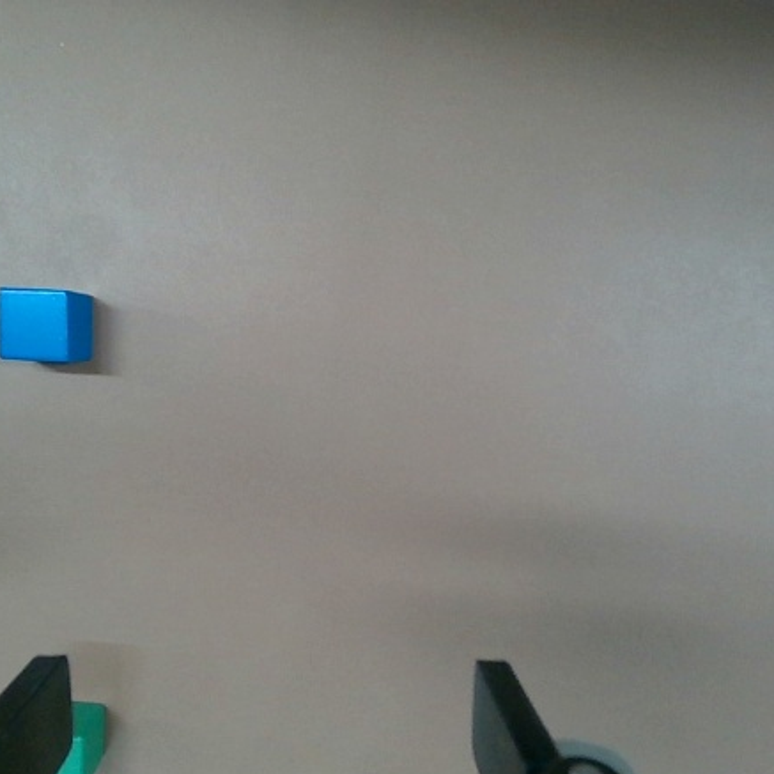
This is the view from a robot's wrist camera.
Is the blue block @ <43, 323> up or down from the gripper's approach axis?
up
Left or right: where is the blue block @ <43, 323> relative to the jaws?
left
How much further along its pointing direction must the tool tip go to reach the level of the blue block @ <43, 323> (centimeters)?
33.1
